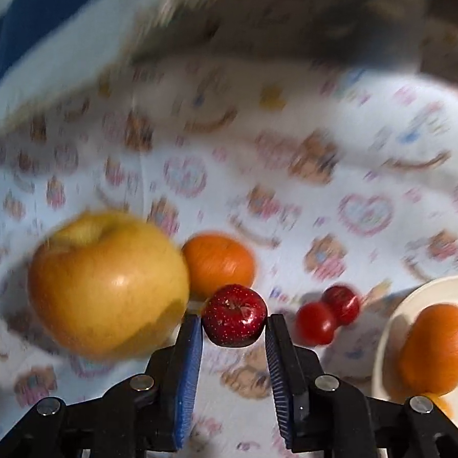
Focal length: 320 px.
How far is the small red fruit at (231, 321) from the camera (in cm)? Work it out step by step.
True span ≈ 2.5 cm
Edges: (223, 347), (244, 286)
Apparent span = √((244 − 223)² + (347 − 286)²) = 65 px
Distance = focal length × true span ÷ apparent span = 320 × 2.5 ÷ 65 = 12.3 cm
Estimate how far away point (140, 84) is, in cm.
19.3
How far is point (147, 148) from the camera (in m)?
0.22
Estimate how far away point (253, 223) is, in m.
0.23
